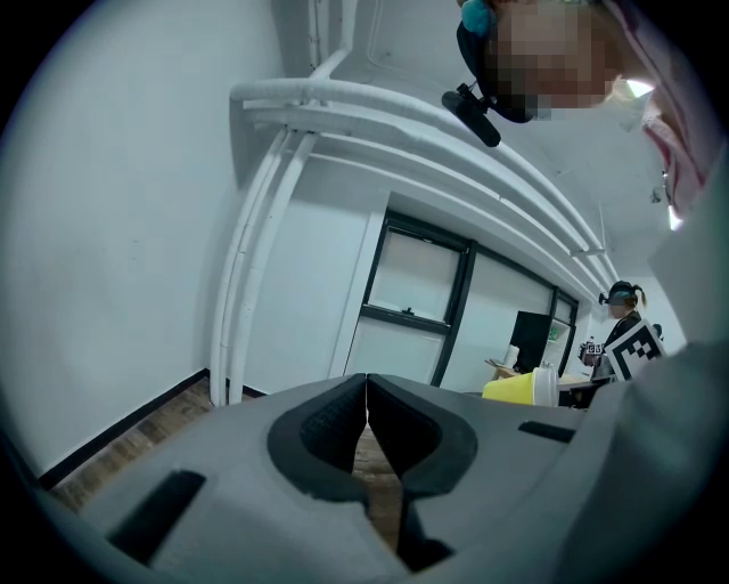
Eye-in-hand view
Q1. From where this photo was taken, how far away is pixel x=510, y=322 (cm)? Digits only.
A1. 161.8

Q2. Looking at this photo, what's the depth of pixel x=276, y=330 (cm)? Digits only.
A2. 110.6

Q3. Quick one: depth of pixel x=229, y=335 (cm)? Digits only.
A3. 88.7

